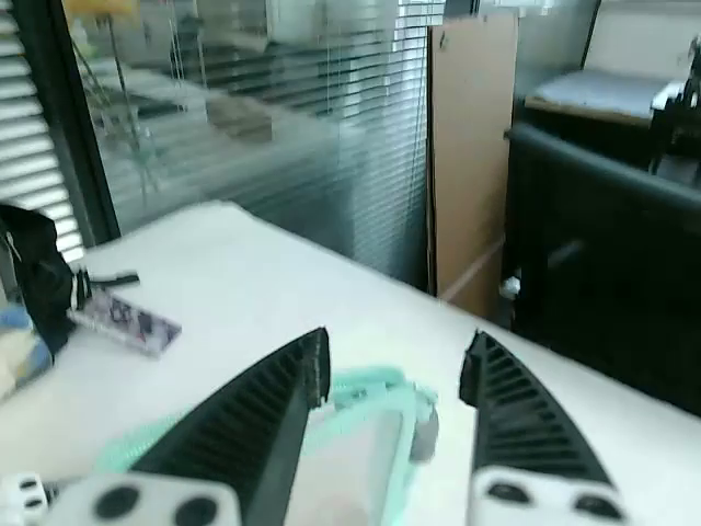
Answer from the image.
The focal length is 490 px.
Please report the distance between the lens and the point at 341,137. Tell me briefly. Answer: The z-distance from the camera to the point at 341,137 is 979 mm.
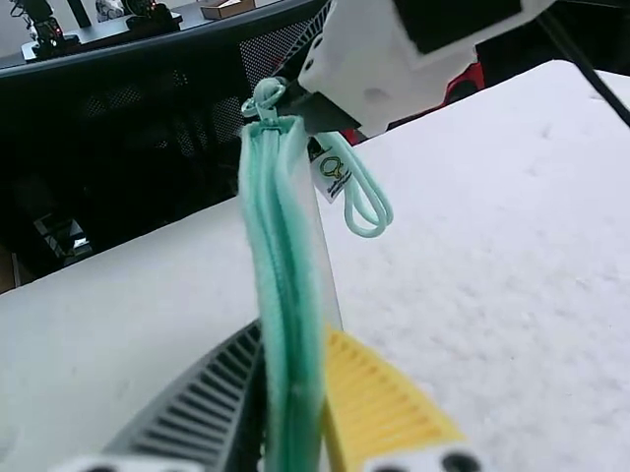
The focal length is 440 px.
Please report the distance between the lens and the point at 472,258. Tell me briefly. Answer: The z-distance from the camera to the point at 472,258 is 390 mm.
